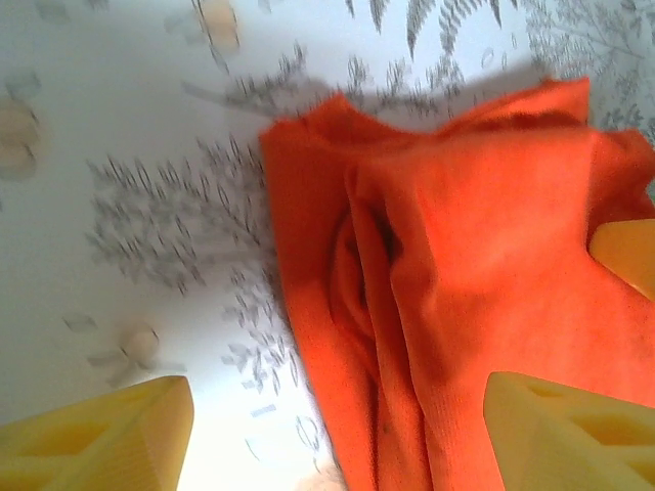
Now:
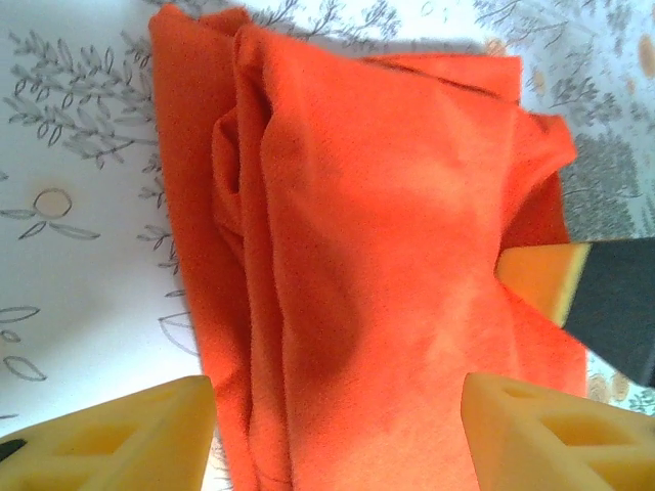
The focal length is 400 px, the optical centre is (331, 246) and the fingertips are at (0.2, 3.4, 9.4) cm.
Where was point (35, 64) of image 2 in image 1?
[113, 192]
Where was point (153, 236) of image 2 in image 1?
[236, 356]
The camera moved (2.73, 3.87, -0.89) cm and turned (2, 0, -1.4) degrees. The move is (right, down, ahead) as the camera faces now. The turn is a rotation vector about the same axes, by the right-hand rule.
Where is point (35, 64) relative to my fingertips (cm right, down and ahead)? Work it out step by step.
Match in image 1: (113, 192)
Lens distortion: small
With the camera's turn undone = (113, 192) rotated by (-2, 0, 1.4) degrees = (115, 201)
Parallax in y = 201 − 64 = 137 px
Pixels from centre = 201 − 246 = -45 px
Depth = (focal length × move down − pixels from centre × move ahead) / parallax = (400 × 3.87 − (-45) × (-0.89)) / 137 = (1548 − 40.05) / 137 = 1507.95 / 137 = 11.0 cm
Right of the camera = (x − centre x) × depth / focal length = (35 − 331) × 11.0 / 400 = -8.1 cm
Down from the camera = (y − centre y) × depth / focal length = (64 − 246) × 11.0 / 400 = -5.0 cm
Offset = (right, down, depth) − fingertips = (-8.1, -5.0, 11.0) − (0.2, 3.4, 9.4) = (-8.3, -8.4, 1.6) cm
Between the fingers? no
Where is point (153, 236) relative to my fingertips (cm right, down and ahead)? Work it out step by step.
Match in image 1: (236, 356)
Lens distortion: small
With the camera's turn undone = (236, 356) rotated by (-2, 0, 1.4) degrees = (232, 369)
Parallax in y = 369 − 236 = 133 px
Pixels from centre = 369 − 246 = 123 px
Depth = (focal length × move down − pixels from centre × move ahead) / parallax = (400 × 3.87 − 123 × (-0.89)) / 133 = (1548 − (-109.47)) / 133 = 1657.47 / 133 = 12.5 cm
Right of the camera = (x − centre x) × depth / focal length = (153 − 331) × 12.5 / 400 = -5.6 cm
Down from the camera = (y − centre y) × depth / focal length = (236 − 246) × 12.5 / 400 = -0.3 cm
Offset = (right, down, depth) − fingertips = (-5.6, -0.3, 12.5) − (0.2, 3.4, 9.4) = (-5.8, -3.7, 3.1) cm
Between the fingers? no
